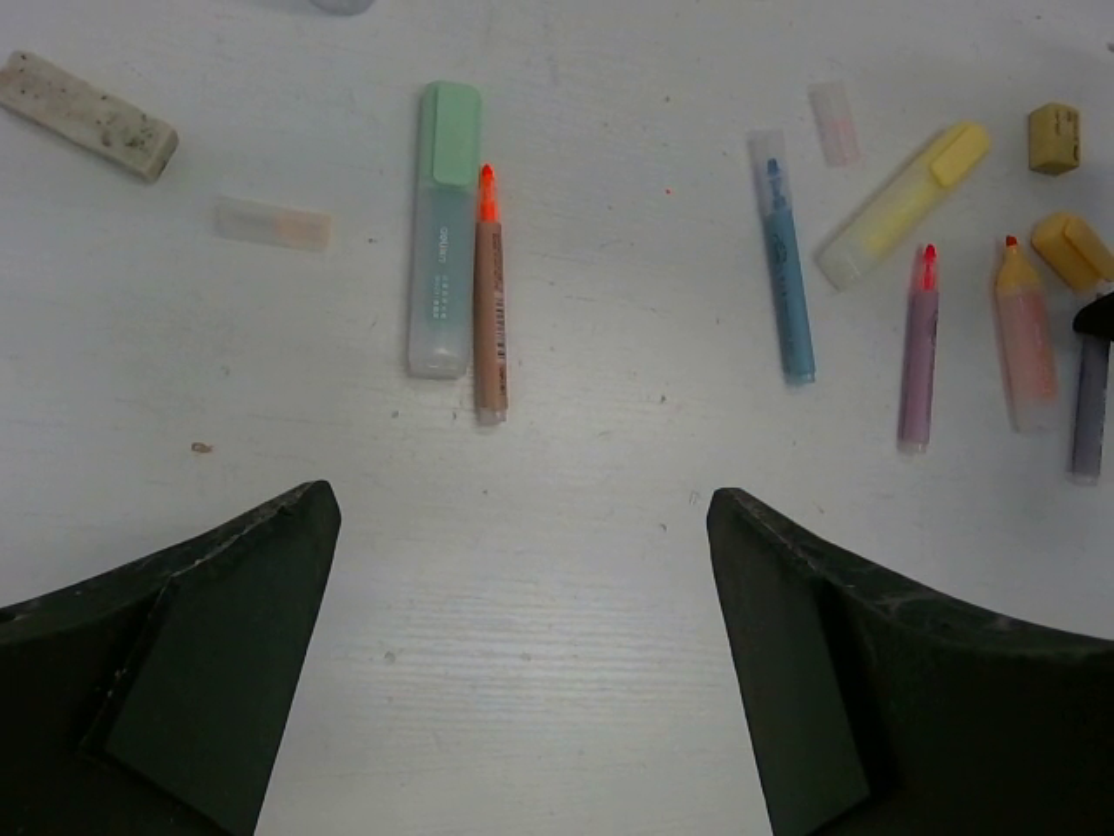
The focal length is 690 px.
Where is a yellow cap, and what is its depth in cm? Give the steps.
Pixel: (1066, 239)
Edge pixels: (1046, 218), (1099, 282)
Span in pixels = √((1099 - 1046)² + (282 - 218)²) = 83 px
Real span ≈ 4.5 cm
Distance from the camera = focal length · real span / span in pixels = 690 · 4.5 / 83 = 37.4 cm
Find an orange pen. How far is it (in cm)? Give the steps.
Pixel: (489, 230)
Edge pixels: (483, 168), (493, 424)
Span in pixels = √((493 - 483)² + (424 - 168)²) = 256 px
Real span ≈ 10.5 cm
Distance from the camera = focal length · real span / span in pixels = 690 · 10.5 / 256 = 28.3 cm
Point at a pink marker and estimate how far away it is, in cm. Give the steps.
Pixel: (914, 425)
Edge pixels: (912, 452), (927, 247)
Span in pixels = √((927 - 912)² + (452 - 247)²) = 206 px
Real span ≈ 10.3 cm
Distance from the camera = focal length · real span / span in pixels = 690 · 10.3 / 206 = 34.5 cm
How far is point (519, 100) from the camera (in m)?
0.291
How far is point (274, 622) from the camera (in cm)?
11.9
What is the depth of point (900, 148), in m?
0.346
